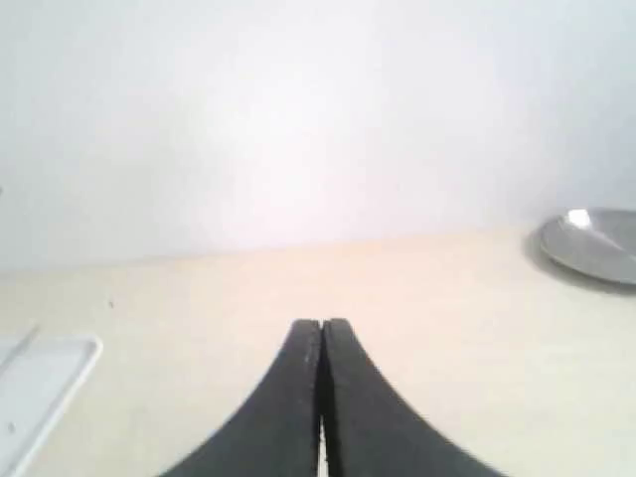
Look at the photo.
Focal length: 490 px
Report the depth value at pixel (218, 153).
0.627 m
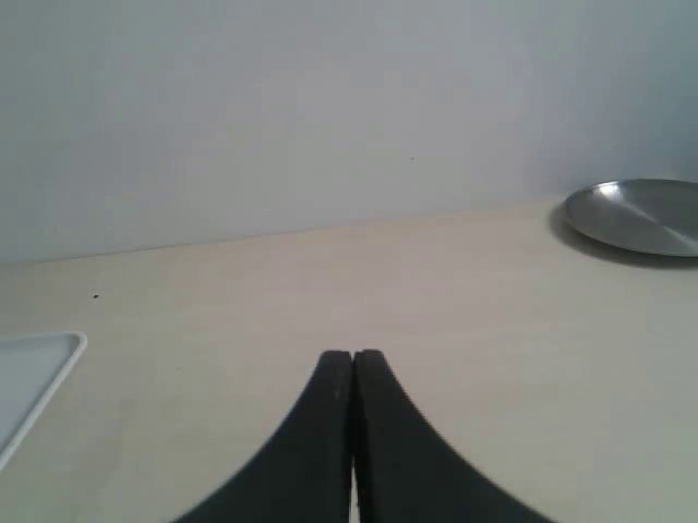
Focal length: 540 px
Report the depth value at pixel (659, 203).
0.630 m
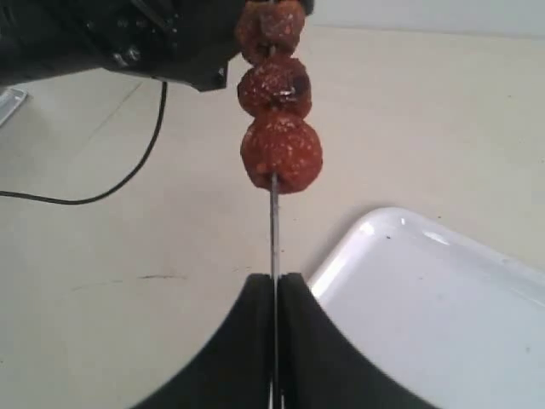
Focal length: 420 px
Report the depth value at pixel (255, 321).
0.089 m
